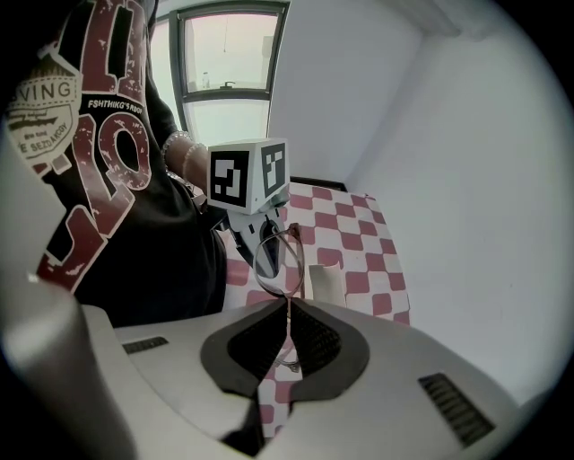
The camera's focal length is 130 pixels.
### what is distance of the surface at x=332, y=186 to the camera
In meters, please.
Roughly 1.724 meters

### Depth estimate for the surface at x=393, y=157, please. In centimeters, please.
Roughly 91.4 centimeters

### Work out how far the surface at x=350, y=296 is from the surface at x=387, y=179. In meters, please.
Roughly 1.155 meters

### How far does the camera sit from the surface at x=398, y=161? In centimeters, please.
Roughly 86.6 centimeters

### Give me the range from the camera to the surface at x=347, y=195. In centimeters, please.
Roughly 55.8 centimeters

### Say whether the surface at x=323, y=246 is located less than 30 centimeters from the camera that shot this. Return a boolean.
False

